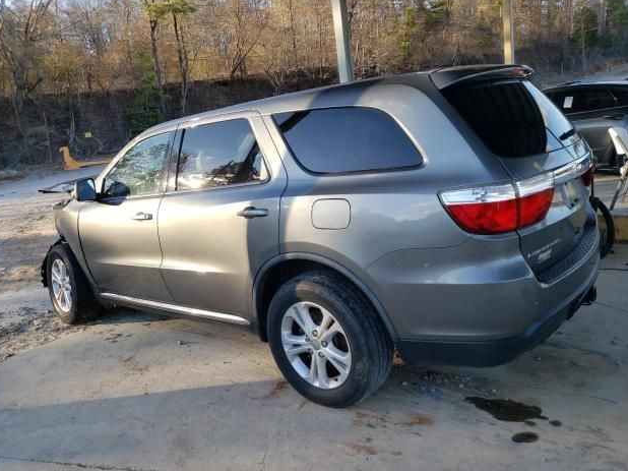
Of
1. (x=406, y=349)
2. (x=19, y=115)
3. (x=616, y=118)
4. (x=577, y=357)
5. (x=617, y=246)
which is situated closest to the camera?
(x=406, y=349)

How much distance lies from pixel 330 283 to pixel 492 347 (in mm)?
896

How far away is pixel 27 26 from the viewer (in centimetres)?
2457

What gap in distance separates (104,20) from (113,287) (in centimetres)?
2836

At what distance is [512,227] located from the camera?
274cm

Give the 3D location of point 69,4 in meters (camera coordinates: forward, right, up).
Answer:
(29.63, -12.36, 11.66)

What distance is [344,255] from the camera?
3041 mm

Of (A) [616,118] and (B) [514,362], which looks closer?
(B) [514,362]

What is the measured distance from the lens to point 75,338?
486 centimetres

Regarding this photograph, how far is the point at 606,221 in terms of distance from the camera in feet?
17.6

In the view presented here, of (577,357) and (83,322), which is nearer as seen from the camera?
(577,357)

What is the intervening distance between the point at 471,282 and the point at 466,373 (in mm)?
1167

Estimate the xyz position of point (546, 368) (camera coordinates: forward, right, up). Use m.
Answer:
(3.64, 1.44, -0.82)

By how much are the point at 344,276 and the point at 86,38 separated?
28470 mm

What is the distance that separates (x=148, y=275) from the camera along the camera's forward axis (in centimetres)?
428

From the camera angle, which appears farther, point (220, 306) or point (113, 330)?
point (113, 330)

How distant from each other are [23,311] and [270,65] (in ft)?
97.2

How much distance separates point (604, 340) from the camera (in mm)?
3938

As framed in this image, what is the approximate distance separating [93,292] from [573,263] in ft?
12.3

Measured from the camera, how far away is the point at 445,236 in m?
2.75

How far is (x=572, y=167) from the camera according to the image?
3.25 m

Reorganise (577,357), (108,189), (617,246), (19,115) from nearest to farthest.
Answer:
(577,357), (108,189), (617,246), (19,115)

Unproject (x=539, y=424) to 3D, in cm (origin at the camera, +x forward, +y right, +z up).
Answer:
(307, 118, -99)
